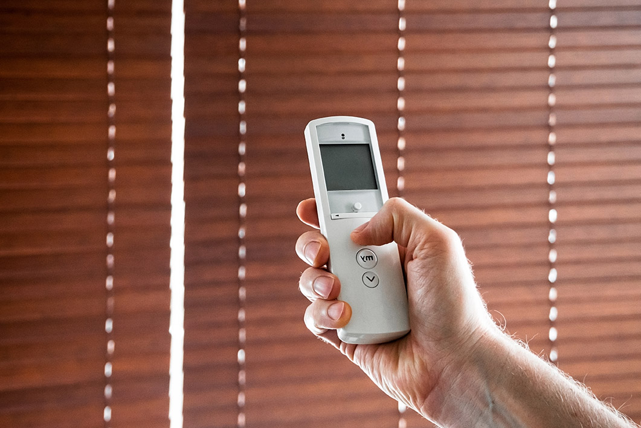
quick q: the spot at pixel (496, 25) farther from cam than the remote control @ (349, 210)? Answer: yes
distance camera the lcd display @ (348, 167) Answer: Close to 49.0 cm.
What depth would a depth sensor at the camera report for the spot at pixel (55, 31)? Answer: Its depth is about 59.5 cm.
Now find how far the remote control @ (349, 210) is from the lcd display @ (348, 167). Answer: About 3.2 cm.
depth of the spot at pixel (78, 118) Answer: Looks like 60.3 cm.
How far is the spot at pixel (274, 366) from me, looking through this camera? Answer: 62.9 cm or so.
